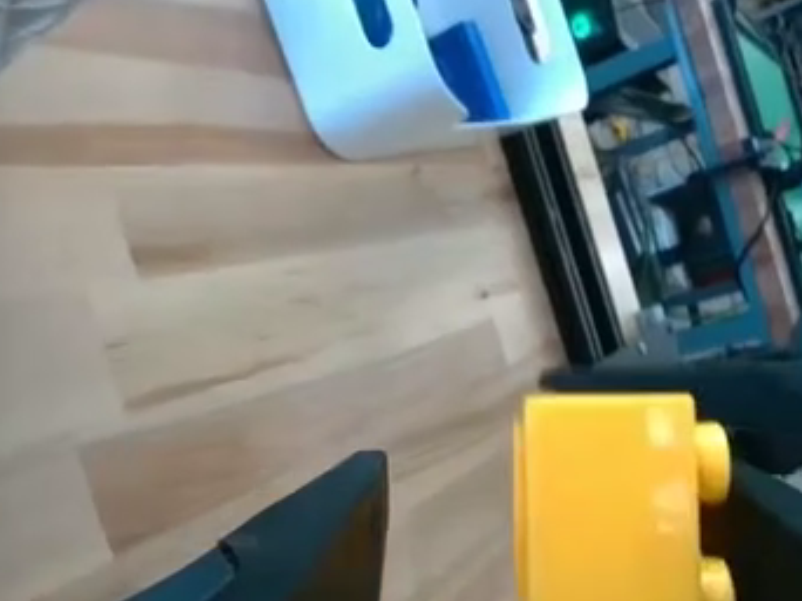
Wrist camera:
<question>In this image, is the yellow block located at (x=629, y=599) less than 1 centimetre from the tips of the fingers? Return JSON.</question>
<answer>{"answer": false}</answer>
